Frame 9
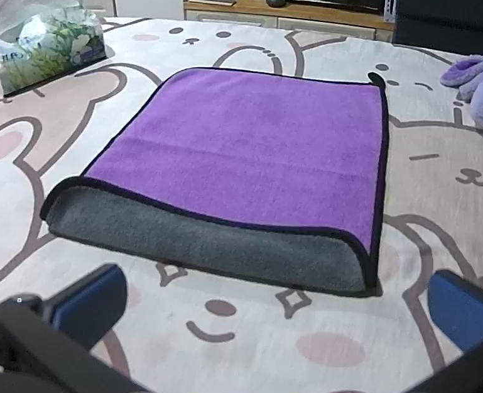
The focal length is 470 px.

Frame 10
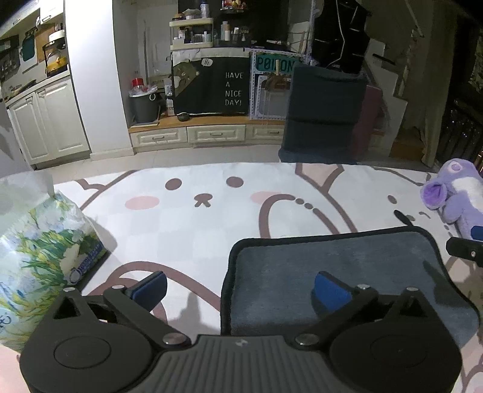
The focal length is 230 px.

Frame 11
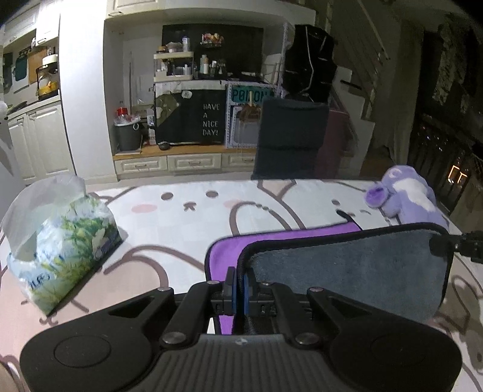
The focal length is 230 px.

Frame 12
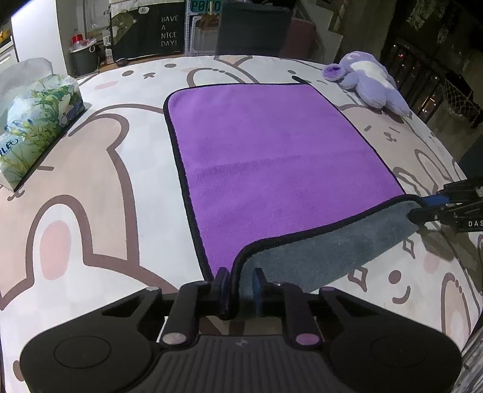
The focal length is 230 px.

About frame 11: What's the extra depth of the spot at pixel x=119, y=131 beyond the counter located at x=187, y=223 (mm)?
1298 mm.
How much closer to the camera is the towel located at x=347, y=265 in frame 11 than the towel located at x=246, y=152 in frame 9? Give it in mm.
308 mm.
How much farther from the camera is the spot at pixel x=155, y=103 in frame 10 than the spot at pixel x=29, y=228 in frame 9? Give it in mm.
1187 mm.
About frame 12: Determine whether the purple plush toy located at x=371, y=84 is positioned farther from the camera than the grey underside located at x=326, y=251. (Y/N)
Y.
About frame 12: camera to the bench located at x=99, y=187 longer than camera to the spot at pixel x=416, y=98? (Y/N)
N.
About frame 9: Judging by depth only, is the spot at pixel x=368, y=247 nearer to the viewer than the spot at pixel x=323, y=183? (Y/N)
Y.
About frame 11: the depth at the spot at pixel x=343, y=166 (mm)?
2284 mm.
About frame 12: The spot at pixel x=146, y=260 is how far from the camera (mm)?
175 mm.
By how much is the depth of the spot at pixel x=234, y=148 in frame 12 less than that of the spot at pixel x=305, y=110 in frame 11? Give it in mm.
746 mm.
